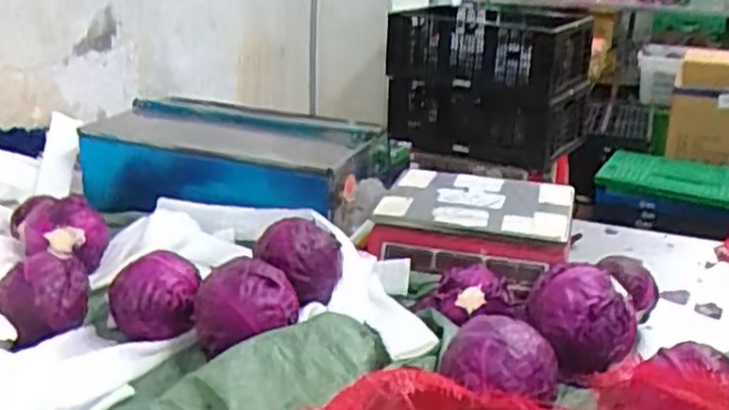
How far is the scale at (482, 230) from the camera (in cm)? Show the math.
Endpoints: (371, 215), (570, 234)
Real size ≈ 32.6 cm
Size in the image = √((570 - 371)² + (234 - 215)²) = 200 px
Focal length ≈ 730 px
Depth = focal length · real size / size in the image = 730 · 32.6 / 200 = 119.0 cm
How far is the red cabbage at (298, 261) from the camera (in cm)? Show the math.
Endpoints: (265, 229), (331, 297)
Real size ≈ 13.8 cm
Size in the image = √((331 - 265)² + (297 - 229)²) = 95 px
Depth = focal length · real size / size in the image = 730 · 13.8 / 95 = 106.0 cm
